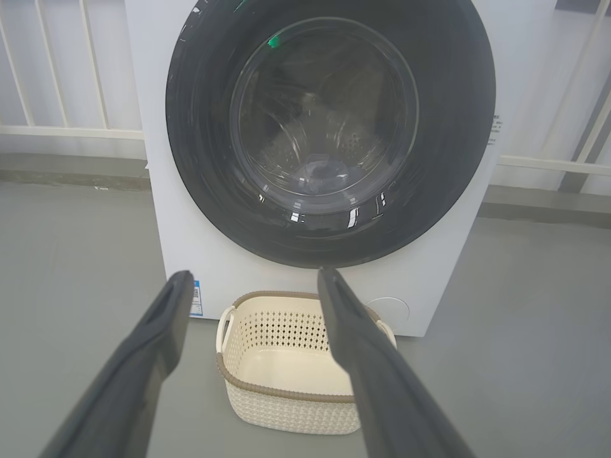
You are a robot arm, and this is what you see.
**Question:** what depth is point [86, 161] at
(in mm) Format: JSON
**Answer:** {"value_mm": 1258}

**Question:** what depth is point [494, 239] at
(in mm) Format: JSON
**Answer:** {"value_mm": 1195}

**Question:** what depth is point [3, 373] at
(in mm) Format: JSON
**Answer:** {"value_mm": 506}

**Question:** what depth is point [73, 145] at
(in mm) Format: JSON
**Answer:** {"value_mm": 1255}

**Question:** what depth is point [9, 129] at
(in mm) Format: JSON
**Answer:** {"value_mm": 1144}

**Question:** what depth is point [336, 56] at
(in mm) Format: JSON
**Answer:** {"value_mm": 452}

